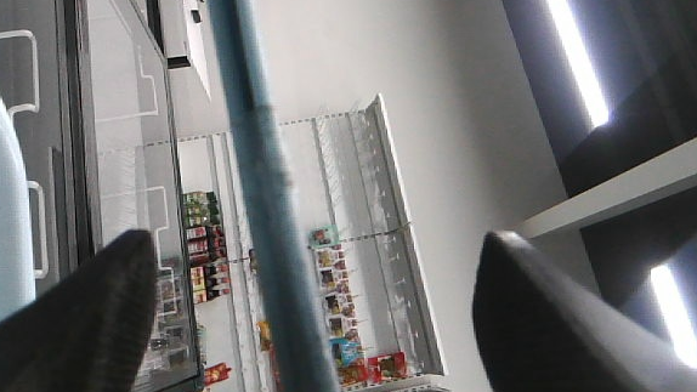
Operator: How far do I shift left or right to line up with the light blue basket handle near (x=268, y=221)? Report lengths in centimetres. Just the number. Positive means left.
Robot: 1.0
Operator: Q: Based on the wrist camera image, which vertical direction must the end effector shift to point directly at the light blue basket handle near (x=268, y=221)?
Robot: up
